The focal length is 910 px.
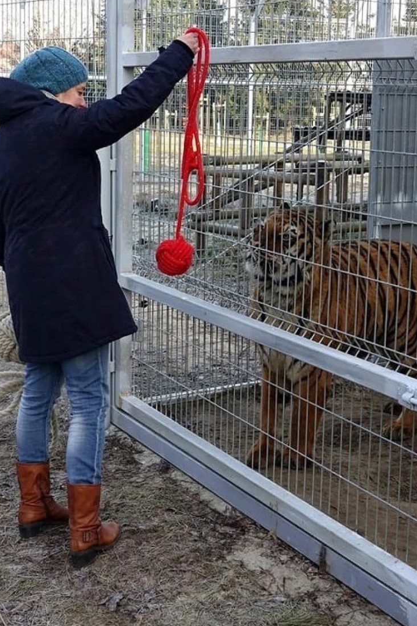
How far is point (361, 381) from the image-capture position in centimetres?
320

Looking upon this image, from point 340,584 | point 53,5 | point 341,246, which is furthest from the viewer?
point 53,5

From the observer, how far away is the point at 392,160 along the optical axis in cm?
358

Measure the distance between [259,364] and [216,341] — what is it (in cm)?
43

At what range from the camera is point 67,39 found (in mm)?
5008

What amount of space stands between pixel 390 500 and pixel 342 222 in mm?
1250

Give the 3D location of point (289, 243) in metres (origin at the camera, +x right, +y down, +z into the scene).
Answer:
(0.35, -0.30, 3.94)

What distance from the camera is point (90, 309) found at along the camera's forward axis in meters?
3.44

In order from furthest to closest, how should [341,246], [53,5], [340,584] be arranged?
[53,5] > [341,246] > [340,584]

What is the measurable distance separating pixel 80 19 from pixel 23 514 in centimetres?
266

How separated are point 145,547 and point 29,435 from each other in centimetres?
65

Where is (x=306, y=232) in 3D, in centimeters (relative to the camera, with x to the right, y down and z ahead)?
(41, -34, 381)

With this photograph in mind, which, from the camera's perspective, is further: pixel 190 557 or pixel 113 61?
pixel 113 61

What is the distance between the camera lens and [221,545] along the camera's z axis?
3719 mm

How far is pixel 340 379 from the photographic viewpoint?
4.84 metres

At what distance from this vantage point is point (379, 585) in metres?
3.19

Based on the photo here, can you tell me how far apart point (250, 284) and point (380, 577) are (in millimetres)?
1565

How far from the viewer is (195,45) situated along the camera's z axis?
3285mm

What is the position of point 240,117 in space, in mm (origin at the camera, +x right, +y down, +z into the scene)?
(141, -860, 3999)

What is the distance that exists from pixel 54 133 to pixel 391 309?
169cm

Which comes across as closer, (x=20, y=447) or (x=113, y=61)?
(x=20, y=447)

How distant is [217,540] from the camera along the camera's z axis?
3762mm

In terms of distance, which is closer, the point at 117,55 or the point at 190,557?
the point at 190,557
